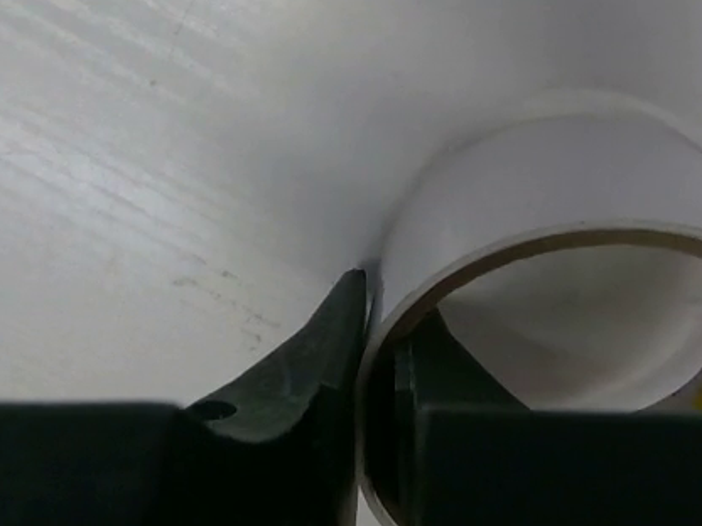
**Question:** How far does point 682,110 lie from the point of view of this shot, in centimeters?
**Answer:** Roughly 13.2 centimeters

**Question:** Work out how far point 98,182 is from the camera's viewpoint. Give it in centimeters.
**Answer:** Roughly 14.2 centimeters

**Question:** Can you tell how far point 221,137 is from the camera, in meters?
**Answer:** Roughly 0.137 meters

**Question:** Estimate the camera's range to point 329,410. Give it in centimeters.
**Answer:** Roughly 7.9 centimeters

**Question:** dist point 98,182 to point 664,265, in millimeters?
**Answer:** Roughly 126 millimeters

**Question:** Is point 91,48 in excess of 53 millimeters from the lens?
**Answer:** Yes

